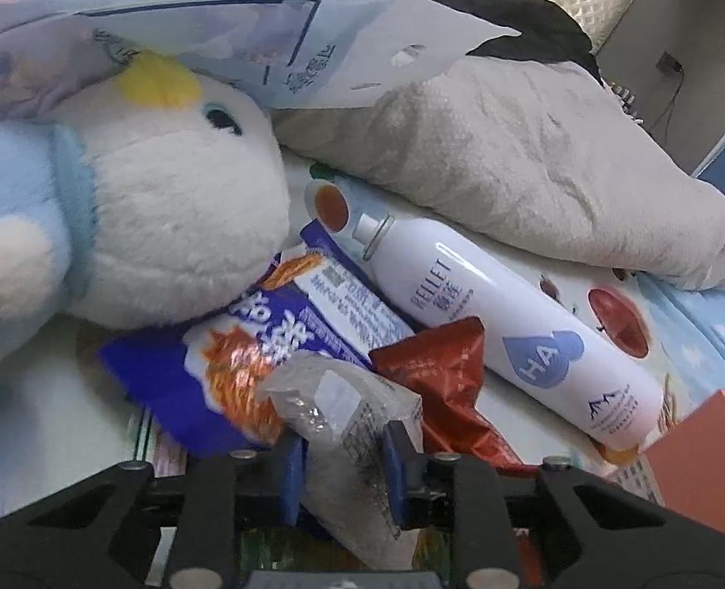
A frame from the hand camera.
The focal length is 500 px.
### Compute the norm of the vector from the spot at pixel (257, 208) to the spot at pixel (605, 191). [inches] Just the number.
15.5

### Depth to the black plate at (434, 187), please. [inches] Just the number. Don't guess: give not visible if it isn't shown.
not visible

### Check: the spot at pixel (47, 272) nearer than 4 inches to camera?
no

